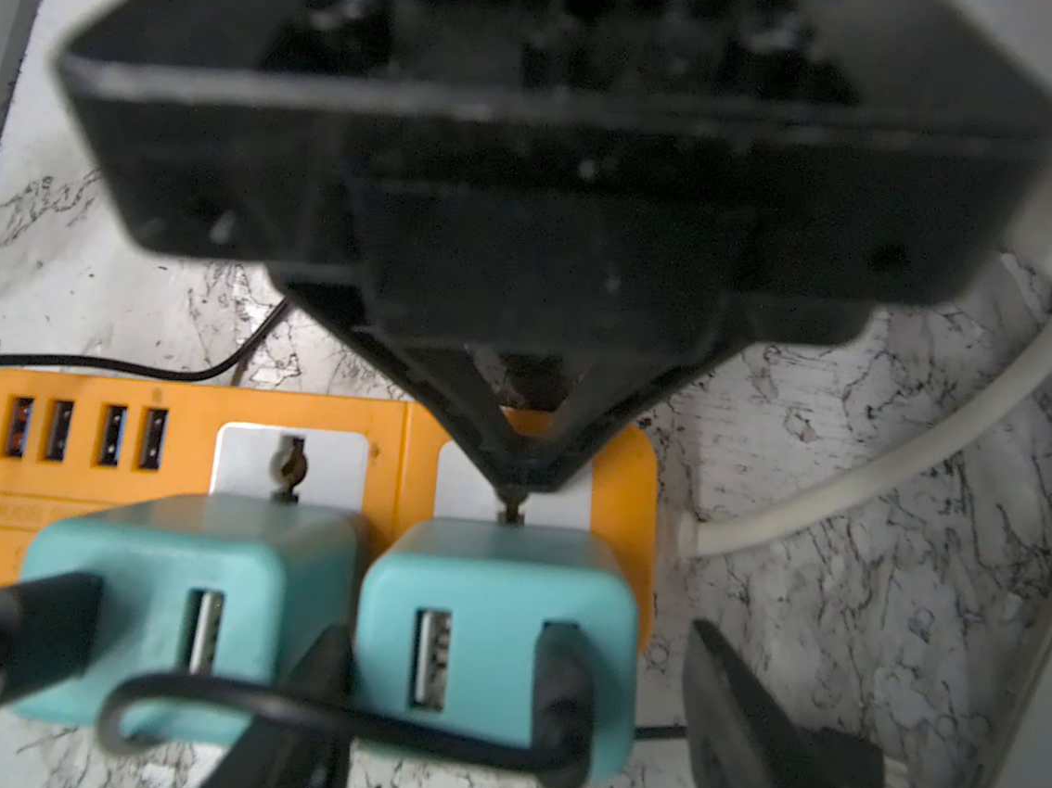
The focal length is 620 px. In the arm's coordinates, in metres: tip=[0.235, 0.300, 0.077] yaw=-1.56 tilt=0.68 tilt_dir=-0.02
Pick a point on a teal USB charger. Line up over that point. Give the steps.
Teal USB charger: at (497, 568)
Where the gripper would land: (530, 666)
Gap right in the picture ≈ -0.005 m
Gap up in the picture ≈ 0.014 m
Picture right, in the arm's axes = (cos(yaw), sin(yaw)) = (cos(-1.56), sin(-1.56)) = (0.011, -1.000)
Picture up, in the arm's axes = (-sin(yaw), cos(yaw)) = (1.000, 0.011)
Move = gap right · picture right + gap up · picture up = -0.005 · (0.011, -1.000) + 0.014 · (1.000, 0.011) = (0.014, 0.005) m
Goal = tip + move = (0.235, 0.300) + (0.014, 0.005) = (0.249, 0.305) m
Distance to move = √(0.014² + 0.005²) = 0.015 m
Lined up before the move (within 0.02 m)? 0.015 < 0.02, so yes
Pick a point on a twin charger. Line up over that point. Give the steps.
Twin charger: at (196, 550)
Where the gripper would land: (530, 666)
Gap right in the picture ≈ -0.049 m
Gap up in the picture ≈ 0.017 m
Picture right, in the arm's axes = (cos(yaw), sin(yaw)) = (cos(-1.56), sin(-1.56)) = (0.011, -1.000)
Picture up, in the arm's axes = (-sin(yaw), cos(yaw)) = (1.000, 0.011)
Move = gap right · picture right + gap up · picture up = -0.049 · (0.011, -1.000) + 0.017 · (1.000, 0.011) = (0.016, 0.049) m
Goal = tip + move = (0.235, 0.300) + (0.016, 0.049) = (0.251, 0.349) m
Distance to move = √(0.016² + 0.049²) = 0.052 m
Lined up before the move (within 0.02 m)? 0.052 ≥ 0.02, so no
